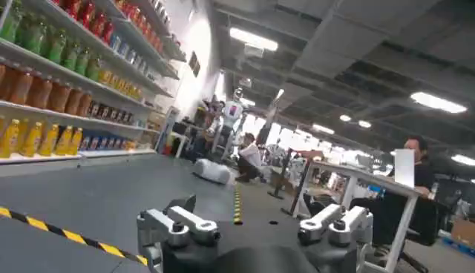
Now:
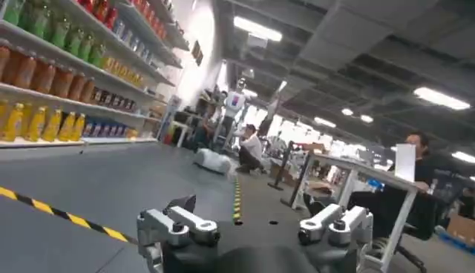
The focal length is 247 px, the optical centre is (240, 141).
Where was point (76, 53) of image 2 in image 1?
[73, 68]
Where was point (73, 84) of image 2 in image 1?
[70, 99]
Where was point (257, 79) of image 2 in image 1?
[254, 88]
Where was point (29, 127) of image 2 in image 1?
[25, 143]
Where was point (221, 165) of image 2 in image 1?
[220, 175]
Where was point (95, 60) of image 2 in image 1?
[92, 74]
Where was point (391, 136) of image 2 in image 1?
[390, 141]
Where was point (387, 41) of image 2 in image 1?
[382, 48]
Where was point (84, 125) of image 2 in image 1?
[82, 138]
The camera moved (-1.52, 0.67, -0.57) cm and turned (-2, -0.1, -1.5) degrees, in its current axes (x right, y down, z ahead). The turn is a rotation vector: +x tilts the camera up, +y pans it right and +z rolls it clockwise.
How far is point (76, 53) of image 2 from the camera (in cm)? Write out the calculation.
Match in image 1: (73, 68)
Lens distortion: small
With the camera's turn undone = (73, 68) rotated by (2, 0.1, 1.5) degrees = (74, 54)
Shift in x = 74 - 76 = -2 px, too small to triangulate
Estimated depth ≈ 178.2 cm
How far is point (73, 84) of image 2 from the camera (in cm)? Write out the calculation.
Match in image 1: (70, 99)
Lens distortion: small
With the camera's turn undone = (70, 99) rotated by (2, 0.1, 1.5) degrees = (71, 86)
Shift in x = 71 - 73 = -2 px, too small to triangulate
Estimated depth ≈ 194.0 cm
